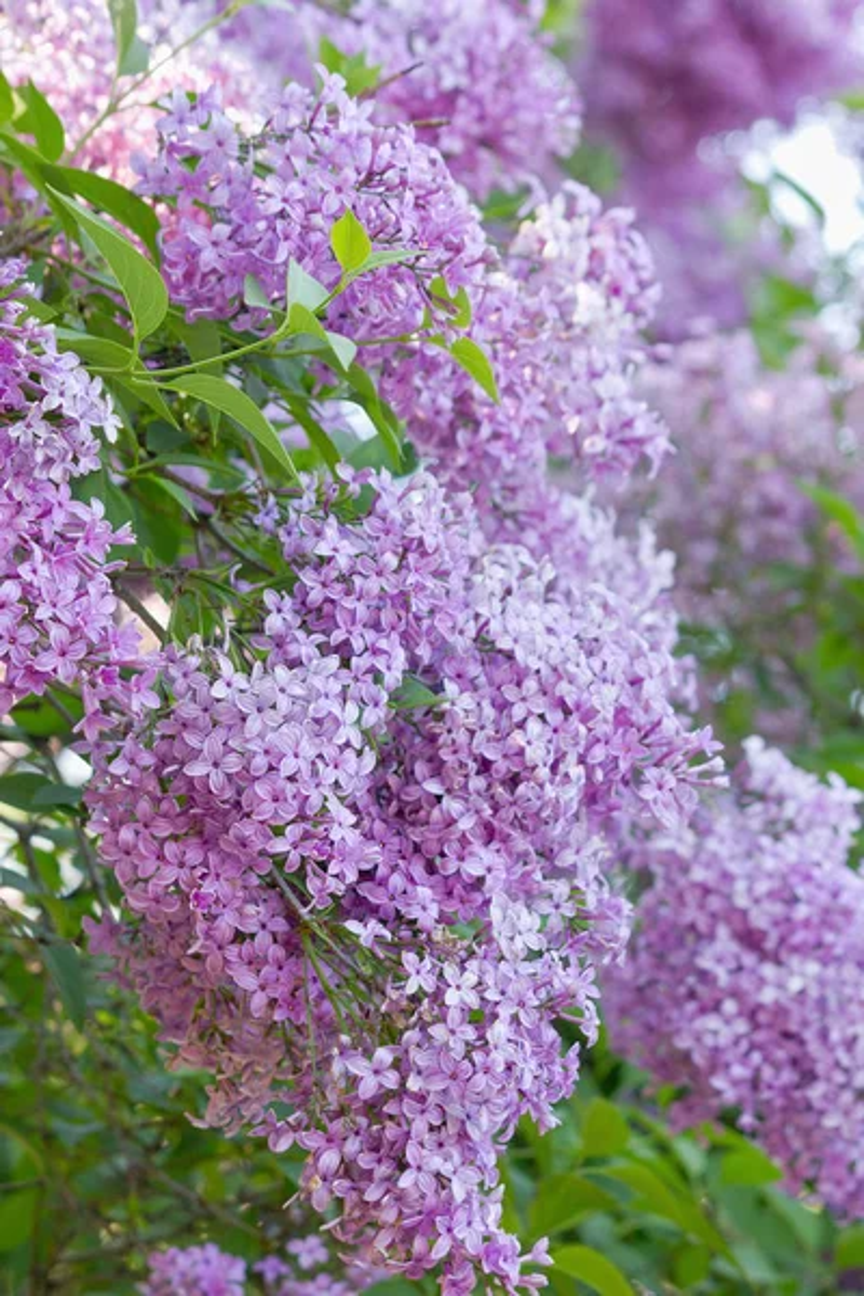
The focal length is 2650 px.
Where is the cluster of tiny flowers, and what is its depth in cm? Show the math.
Location: (543, 366)
Edge pixels: (482, 513), (612, 210)
Size in pixels = √((612 − 482)² + (513 − 210)²) = 330 px
Real size ≈ 11.4 cm
Distance = focal length × real size / size in pixels = 2650 × 11.4 / 330 = 91.5 cm
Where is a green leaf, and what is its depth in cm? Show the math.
Location: (126, 268)
Edge pixels: (50, 186), (160, 322)
Size in pixels = √((160 − 50)² + (322 − 186)²) = 175 px
Real size ≈ 4.9 cm
Distance = focal length × real size / size in pixels = 2650 × 4.9 / 175 = 74.2 cm
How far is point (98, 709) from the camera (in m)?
0.735
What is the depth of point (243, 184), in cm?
81.6
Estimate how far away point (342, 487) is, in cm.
81.0
